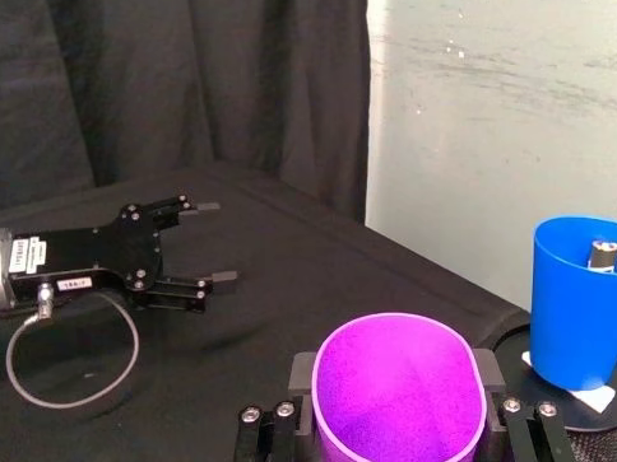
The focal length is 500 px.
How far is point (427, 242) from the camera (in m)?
1.003
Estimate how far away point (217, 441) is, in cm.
35.9
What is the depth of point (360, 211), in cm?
105.0
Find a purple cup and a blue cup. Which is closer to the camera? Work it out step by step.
Purple cup: pixel (397, 400), depth ≈ 16.8 cm
Blue cup: pixel (595, 298), depth ≈ 23.8 cm
Comparison: 16.8 < 23.8
Answer: purple cup
